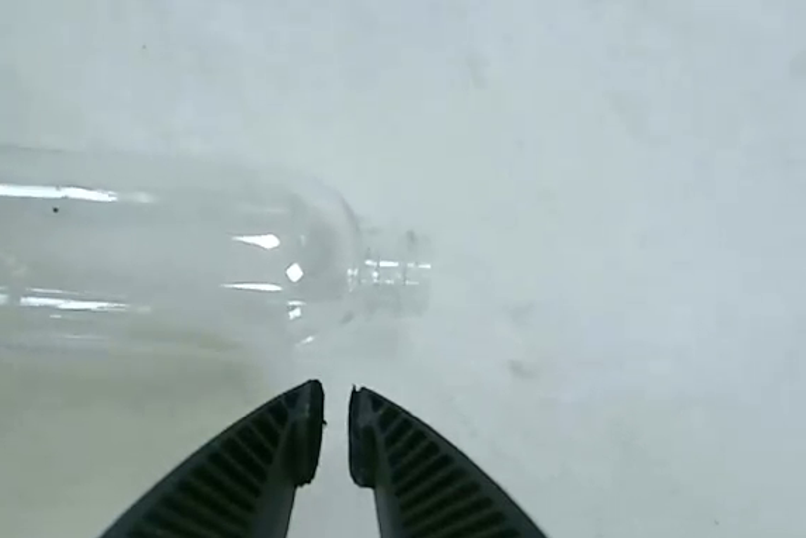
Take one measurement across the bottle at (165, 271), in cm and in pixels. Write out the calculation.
Physical size ≈ 4.8 cm
Opposite edges: (162, 350), (170, 157)
Size in the image = sqrt((170 - 162)^2 + (350 - 157)^2) = 193 px
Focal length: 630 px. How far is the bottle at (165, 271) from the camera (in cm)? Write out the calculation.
Distance = focal length * physical size / size in the image = 630 * 4.8 / 193 = 15.7 cm
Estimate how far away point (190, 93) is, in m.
0.15
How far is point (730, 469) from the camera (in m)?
0.18
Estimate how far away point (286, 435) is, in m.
0.12
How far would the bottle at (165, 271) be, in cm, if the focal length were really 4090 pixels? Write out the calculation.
Distance = focal length * physical size / size in the image = 4090 * 4.8 / 193 = 101.7 cm
